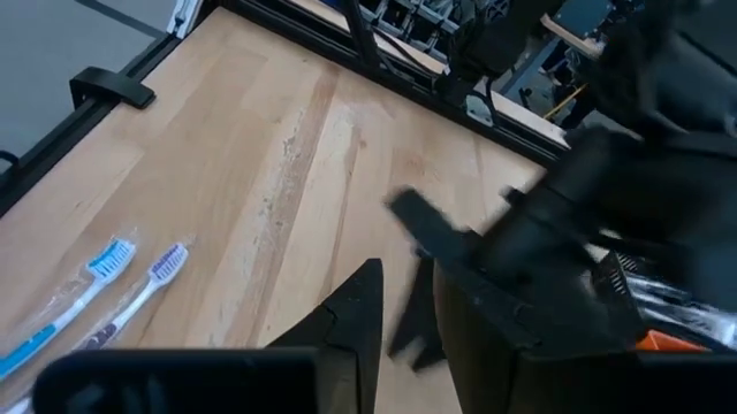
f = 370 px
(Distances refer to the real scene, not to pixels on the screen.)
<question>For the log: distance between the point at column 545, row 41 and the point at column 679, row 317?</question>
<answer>about 88.5 inches</answer>
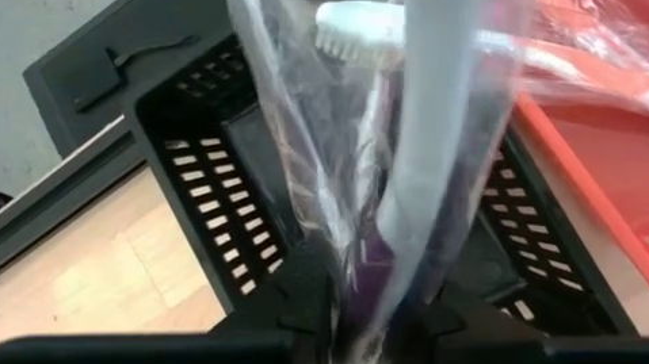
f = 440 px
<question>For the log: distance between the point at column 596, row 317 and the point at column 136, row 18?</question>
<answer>about 23.5 inches</answer>
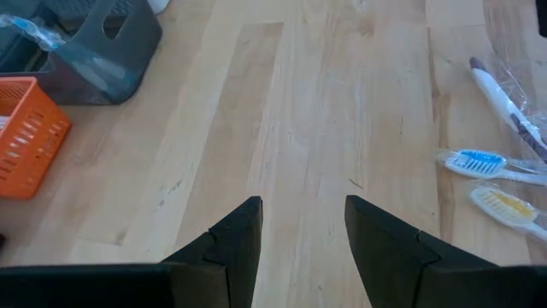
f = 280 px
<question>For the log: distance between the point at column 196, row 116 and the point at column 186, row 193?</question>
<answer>about 3.1 inches</answer>
